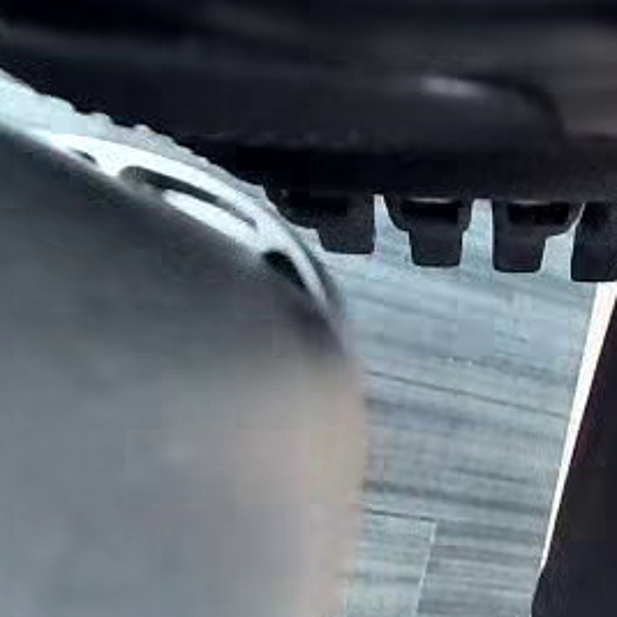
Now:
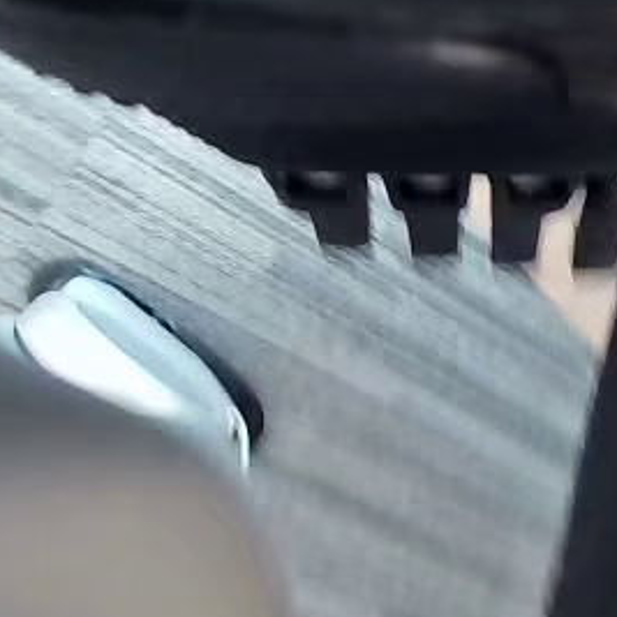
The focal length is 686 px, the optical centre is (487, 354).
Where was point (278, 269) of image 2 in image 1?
hidden
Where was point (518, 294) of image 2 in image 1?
hidden
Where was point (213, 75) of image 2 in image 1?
on the gripper
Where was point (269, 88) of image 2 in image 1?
on the gripper
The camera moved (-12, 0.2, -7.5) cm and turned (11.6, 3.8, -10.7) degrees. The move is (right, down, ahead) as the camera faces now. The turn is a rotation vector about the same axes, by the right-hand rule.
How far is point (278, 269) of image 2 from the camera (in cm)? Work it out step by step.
Match in image 1: hidden, so can't triangulate
Estimated depth ≈ 59.0 cm
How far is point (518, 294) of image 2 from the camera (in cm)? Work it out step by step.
Match in image 1: hidden, so can't triangulate
Estimated depth ≈ 69.9 cm
